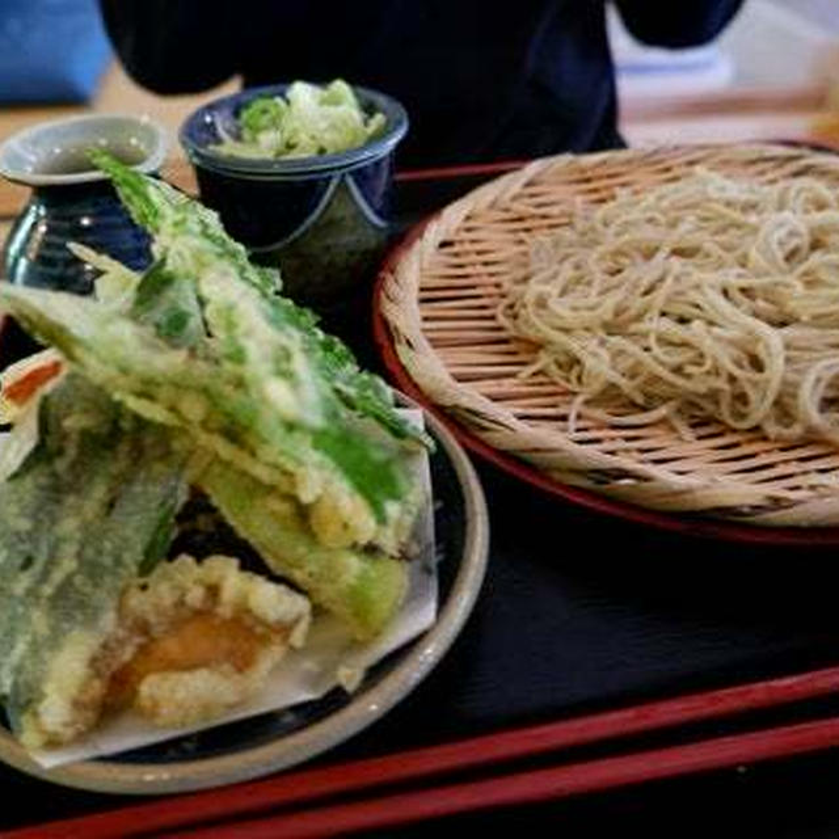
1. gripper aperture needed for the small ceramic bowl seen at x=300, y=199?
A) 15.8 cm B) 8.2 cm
B
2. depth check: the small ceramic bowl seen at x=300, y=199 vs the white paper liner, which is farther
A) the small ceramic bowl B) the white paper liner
A
